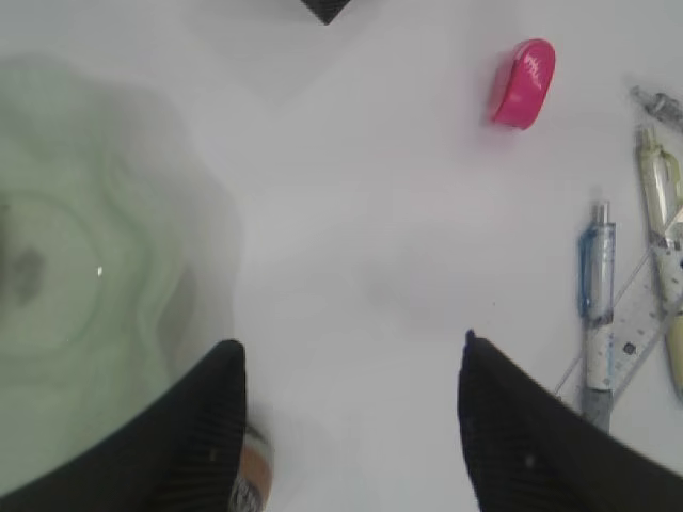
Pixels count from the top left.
Prompt: How should the TCP move, along its own three axes, to reach the sharpener?
Response: 8 centimetres to the right, 5 centimetres up and 15 centimetres forward to get there.

Prompt: In this wrist-cam shot, is the pens on the left or the right side of the fingers?
Response: The pens? right.

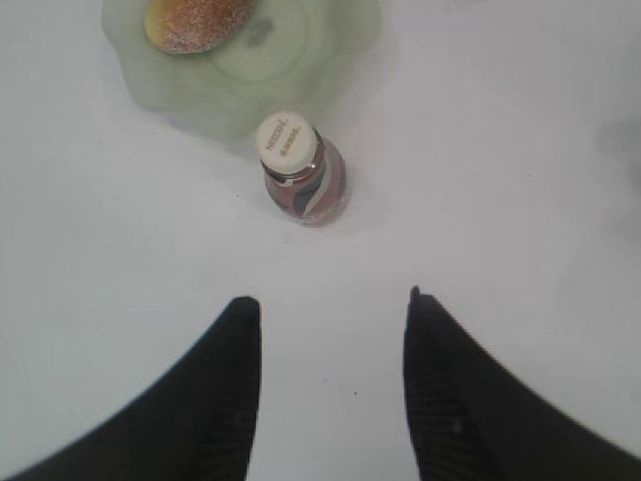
Prompt: How should the TCP move, along its own three axes, to reach the plate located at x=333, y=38?
Response: 1 centimetre to the right, 2 centimetres up and 38 centimetres forward to get there.

Prompt: In this wrist-cam shot, is the coffee on the left or the right side of the fingers?
Response: The coffee? left.

